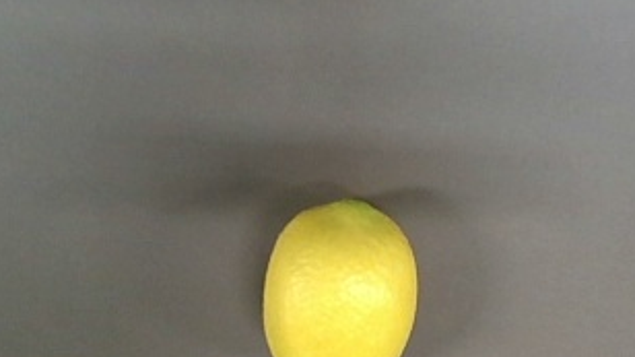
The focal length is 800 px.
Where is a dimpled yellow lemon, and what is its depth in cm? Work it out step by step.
Location: (341, 275)
Edges: (264, 298), (415, 298)
Size in the image = 415 - 264 = 151 px
Actual size ≈ 5.5 cm
Distance from the camera = focal length · actual size / size in the image = 800 · 5.5 / 151 = 29.1 cm
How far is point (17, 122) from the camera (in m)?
0.323
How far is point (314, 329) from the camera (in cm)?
28.1
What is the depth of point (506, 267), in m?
0.336
